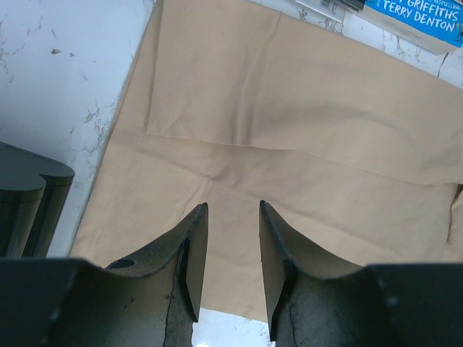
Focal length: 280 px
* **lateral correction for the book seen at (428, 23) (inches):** 8.4 to the right
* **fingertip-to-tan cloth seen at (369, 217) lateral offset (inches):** 6.7 to the right
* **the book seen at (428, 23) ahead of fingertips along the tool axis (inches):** 9.5
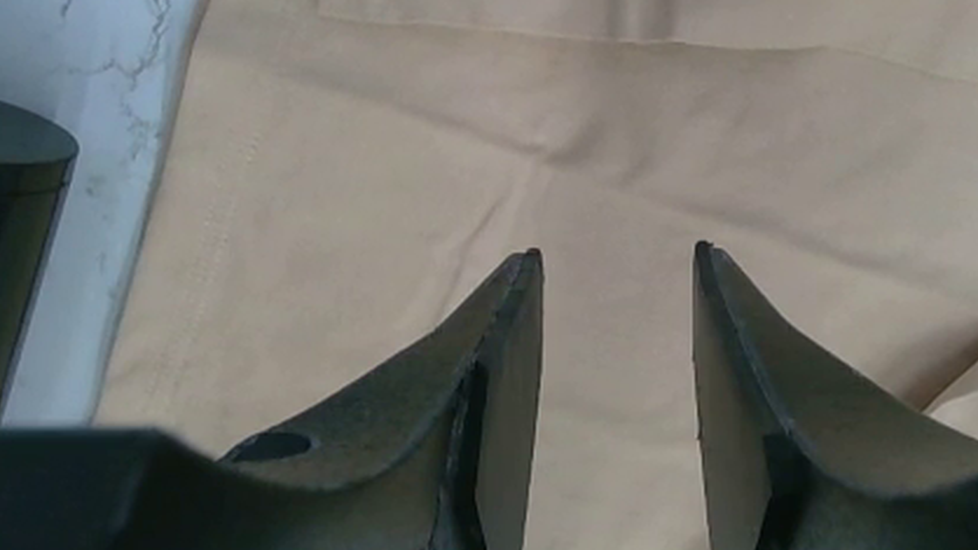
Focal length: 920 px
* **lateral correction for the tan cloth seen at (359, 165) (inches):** 3.2 to the left
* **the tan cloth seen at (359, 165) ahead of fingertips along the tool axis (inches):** 4.0
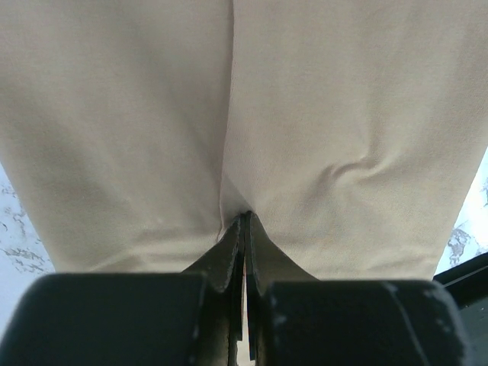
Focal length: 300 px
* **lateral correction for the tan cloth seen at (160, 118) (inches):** 1.4 to the left
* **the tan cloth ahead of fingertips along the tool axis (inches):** 0.8
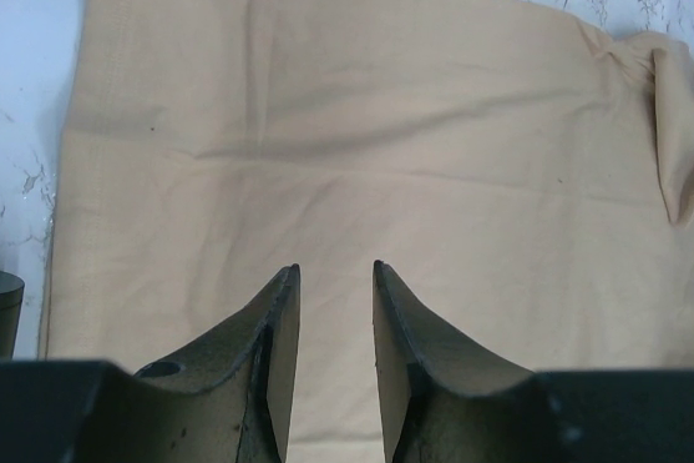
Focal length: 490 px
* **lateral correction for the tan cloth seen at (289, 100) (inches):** 1.3 to the left
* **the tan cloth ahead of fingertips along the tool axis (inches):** 7.4
